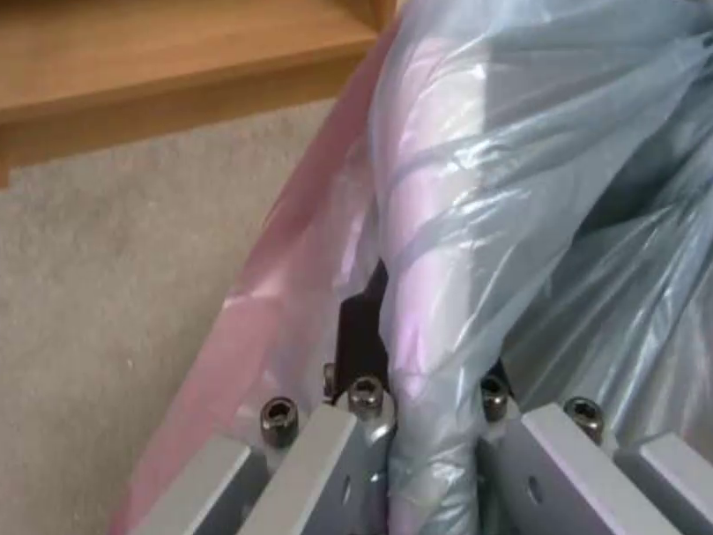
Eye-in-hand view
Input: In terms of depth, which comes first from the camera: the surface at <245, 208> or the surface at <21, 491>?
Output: the surface at <21, 491>
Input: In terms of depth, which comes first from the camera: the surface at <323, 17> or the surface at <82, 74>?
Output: the surface at <82, 74>
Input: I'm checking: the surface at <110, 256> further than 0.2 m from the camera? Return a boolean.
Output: true
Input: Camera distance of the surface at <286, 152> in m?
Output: 0.449 m
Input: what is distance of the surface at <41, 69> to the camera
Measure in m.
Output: 0.372 m
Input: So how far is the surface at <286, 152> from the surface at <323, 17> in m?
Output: 0.106 m
